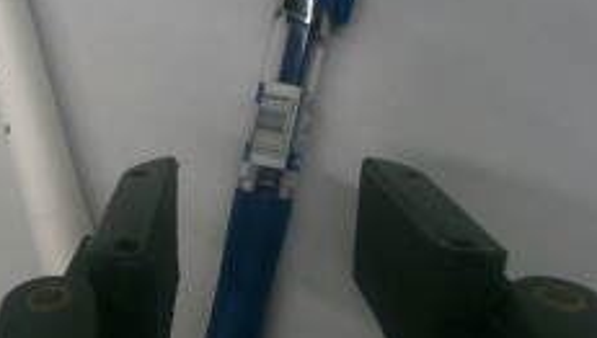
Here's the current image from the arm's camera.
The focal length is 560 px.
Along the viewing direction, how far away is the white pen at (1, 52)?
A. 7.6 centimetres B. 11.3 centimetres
B
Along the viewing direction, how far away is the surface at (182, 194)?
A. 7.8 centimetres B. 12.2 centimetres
B
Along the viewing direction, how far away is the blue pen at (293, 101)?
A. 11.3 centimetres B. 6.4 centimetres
A
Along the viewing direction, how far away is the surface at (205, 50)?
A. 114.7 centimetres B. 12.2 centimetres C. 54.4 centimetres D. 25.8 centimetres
B
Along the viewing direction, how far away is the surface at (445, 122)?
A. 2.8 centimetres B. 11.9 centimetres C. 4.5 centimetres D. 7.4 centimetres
B
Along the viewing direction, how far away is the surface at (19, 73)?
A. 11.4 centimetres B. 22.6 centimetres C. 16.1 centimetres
A
